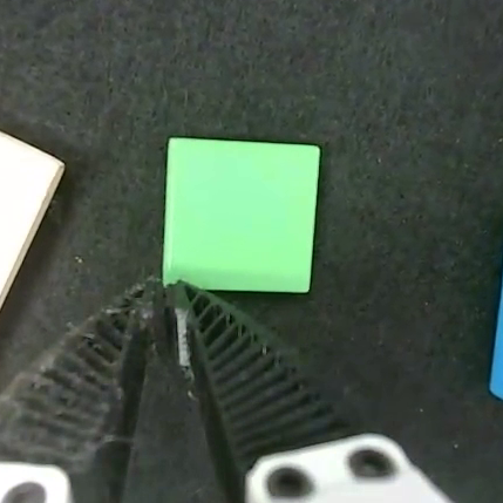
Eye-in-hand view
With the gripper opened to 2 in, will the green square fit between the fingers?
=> Yep.
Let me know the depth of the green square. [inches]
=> 5.0 in.
